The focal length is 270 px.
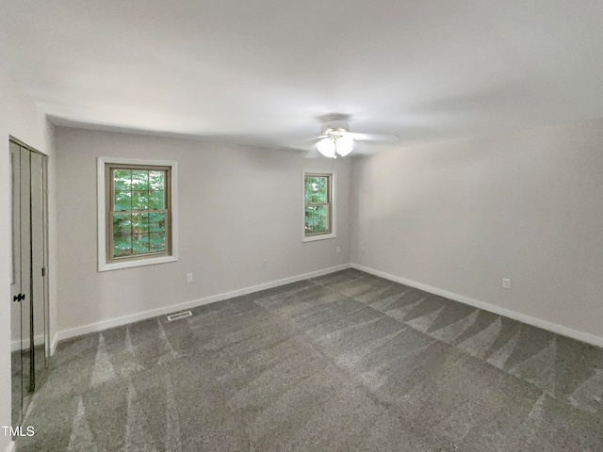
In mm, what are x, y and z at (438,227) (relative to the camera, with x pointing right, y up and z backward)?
(2150, -22, -4203)

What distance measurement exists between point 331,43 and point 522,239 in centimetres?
342

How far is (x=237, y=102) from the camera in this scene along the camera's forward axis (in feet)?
7.28

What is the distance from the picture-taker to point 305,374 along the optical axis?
7.88 feet

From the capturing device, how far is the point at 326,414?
1.95 m

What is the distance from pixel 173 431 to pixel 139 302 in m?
2.08

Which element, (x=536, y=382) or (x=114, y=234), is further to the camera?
(x=114, y=234)

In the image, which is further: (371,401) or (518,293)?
(518,293)

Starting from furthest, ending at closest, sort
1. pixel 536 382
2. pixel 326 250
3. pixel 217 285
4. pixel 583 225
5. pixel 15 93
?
pixel 326 250 > pixel 217 285 > pixel 583 225 > pixel 536 382 > pixel 15 93

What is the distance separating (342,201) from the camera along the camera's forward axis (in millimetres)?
5570

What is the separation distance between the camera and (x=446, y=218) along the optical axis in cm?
410

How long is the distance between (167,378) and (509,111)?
3.95 metres

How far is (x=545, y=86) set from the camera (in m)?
1.91

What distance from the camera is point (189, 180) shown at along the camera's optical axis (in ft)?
12.2

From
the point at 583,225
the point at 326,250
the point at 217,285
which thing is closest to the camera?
the point at 583,225

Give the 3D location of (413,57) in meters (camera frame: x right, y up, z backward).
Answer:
(0.63, 0.94, -1.50)

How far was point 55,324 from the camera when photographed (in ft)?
9.50

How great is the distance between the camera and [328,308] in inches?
149

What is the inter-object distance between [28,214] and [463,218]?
15.9 ft

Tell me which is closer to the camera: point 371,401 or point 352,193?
point 371,401

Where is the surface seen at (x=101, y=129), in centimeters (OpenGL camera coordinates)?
(-229, 110, -306)

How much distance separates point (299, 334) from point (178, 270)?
1.90m

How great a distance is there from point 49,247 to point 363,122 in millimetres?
3398
